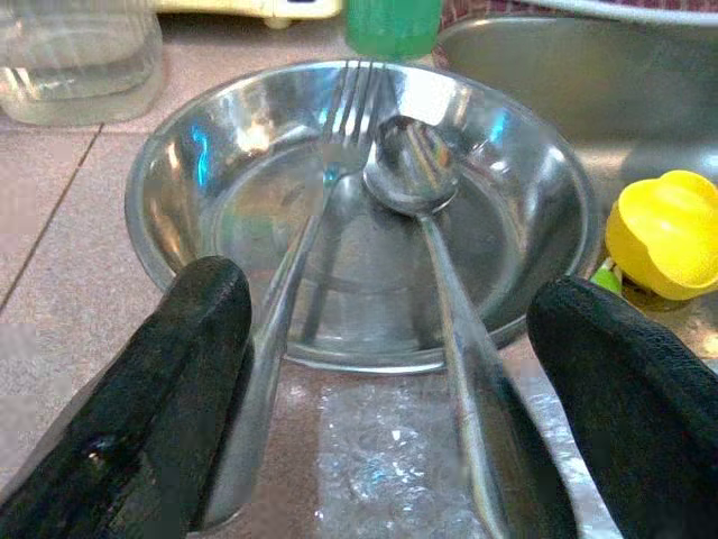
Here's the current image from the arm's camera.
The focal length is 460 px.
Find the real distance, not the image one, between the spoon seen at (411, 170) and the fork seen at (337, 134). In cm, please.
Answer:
My estimate is 3.9 cm.
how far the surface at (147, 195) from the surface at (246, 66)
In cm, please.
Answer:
14.6 cm
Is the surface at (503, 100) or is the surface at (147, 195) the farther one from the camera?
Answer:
The surface at (503, 100) lies farther out.
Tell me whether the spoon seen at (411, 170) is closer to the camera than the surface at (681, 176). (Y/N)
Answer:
Y
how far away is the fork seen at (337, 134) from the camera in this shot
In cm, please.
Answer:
Around 20.2 cm.
